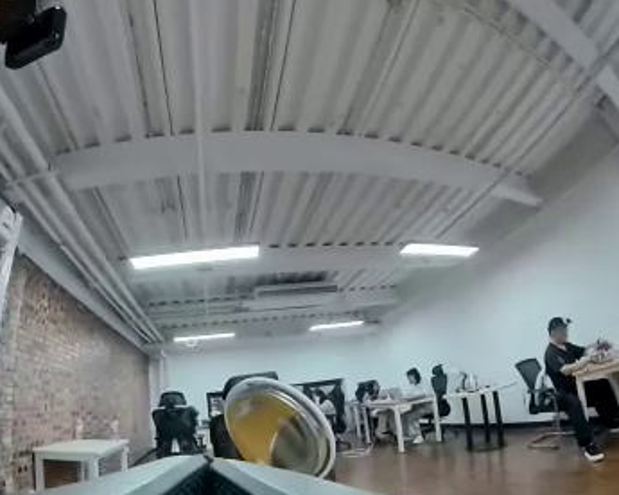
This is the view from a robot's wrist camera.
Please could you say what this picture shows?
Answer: It shows an indoor workspace with people seated at tables, seen from a low angle behind a gripper and a round, metallic-looking object with a yellowish inside.
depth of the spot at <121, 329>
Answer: 10.2 feet
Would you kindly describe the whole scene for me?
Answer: This is a wide, tilted view of an open office with a white ribbed ceiling, bright strip lights, a brick wall on the left and a plain pale wall on the right. Several people are sitting at white tables, including someone in a dark cap and dark clothes on the right. In the foreground, a round, shiny object with a yellowish inside is tilted on its side above a dark gripper.
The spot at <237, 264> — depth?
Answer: 10.7 feet
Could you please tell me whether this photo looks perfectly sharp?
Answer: No, the photo looks rather soft, and the finer details are blurred.
